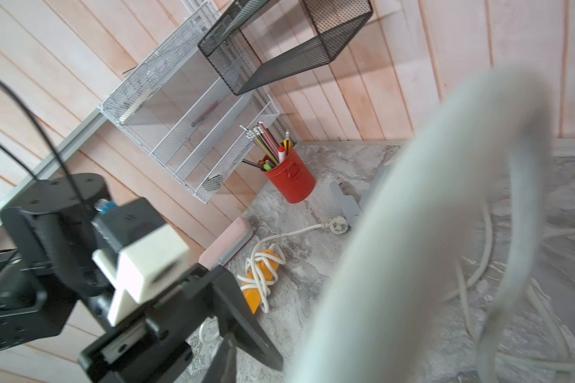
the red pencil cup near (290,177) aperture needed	84 mm
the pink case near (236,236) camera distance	661 mm
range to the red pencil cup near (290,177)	590 mm
